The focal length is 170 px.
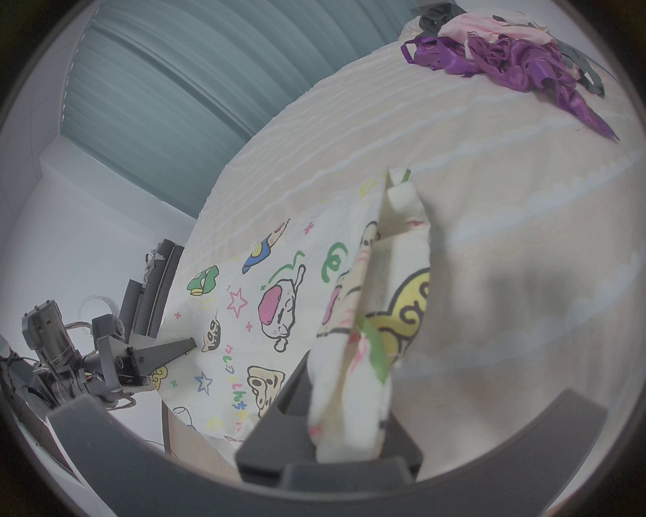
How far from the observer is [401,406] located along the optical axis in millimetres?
79

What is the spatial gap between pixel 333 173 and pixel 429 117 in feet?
0.466

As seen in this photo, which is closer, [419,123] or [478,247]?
[478,247]

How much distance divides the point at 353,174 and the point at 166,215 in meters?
2.615

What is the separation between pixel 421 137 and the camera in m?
0.150

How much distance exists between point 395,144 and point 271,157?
377 mm

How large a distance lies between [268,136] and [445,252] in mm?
812

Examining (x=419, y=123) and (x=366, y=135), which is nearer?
(x=419, y=123)

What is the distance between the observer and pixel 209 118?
1.030m

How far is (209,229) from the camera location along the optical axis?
1.755ft

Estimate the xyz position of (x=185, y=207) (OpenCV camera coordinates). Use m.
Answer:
(-1.774, -0.662, 1.851)

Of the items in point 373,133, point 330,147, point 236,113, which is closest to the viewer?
point 373,133

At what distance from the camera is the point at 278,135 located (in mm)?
527

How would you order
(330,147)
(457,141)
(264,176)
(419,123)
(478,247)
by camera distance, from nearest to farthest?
(478,247) → (457,141) → (419,123) → (330,147) → (264,176)

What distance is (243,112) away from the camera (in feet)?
3.425

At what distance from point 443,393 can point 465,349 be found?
28 mm

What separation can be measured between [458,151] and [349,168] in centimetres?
12.2

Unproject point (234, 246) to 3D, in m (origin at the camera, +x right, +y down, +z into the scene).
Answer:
(-0.171, -0.024, 0.316)

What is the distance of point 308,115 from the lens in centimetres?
43.3

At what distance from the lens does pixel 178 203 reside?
5.835 feet

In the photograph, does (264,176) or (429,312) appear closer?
(429,312)

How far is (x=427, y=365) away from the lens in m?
0.082

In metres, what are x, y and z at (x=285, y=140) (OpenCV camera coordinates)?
(-0.106, -0.337, 0.432)
